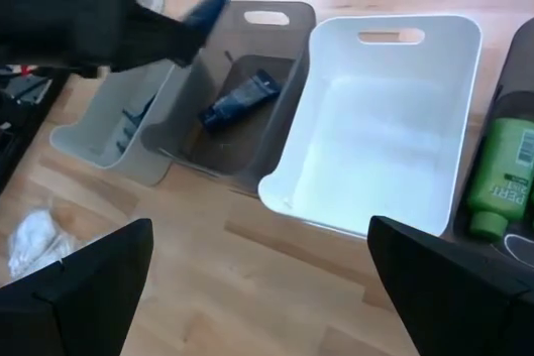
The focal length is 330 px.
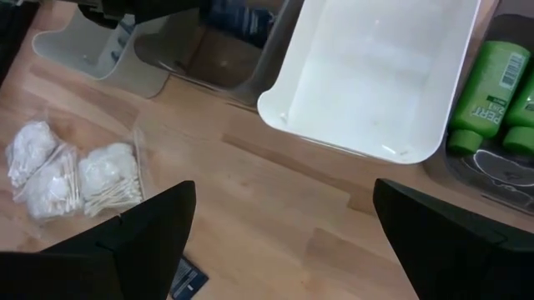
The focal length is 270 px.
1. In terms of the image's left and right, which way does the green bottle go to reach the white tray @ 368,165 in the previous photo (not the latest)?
Left.
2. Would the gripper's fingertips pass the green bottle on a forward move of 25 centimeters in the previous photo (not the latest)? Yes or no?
Yes.
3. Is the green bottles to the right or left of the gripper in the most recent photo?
Right.
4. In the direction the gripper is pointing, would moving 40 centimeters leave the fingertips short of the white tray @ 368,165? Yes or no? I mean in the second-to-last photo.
No.
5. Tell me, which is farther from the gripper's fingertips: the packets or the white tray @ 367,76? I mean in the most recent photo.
The packets.
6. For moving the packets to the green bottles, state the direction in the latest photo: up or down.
Up.
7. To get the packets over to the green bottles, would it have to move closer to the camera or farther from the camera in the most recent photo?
Closer.
